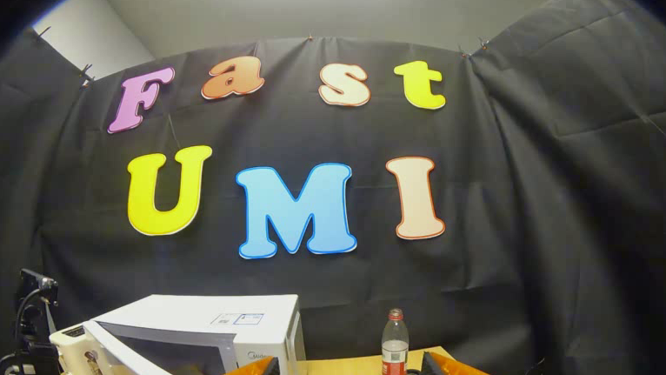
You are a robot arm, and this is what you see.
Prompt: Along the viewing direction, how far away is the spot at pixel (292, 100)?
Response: The camera is 89.6cm from the spot at pixel (292, 100).

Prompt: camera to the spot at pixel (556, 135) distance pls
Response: 60.4cm.

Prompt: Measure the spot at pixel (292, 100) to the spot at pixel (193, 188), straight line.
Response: Roughly 44.9cm.

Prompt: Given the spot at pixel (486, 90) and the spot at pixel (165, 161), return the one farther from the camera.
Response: The spot at pixel (486, 90) is further.

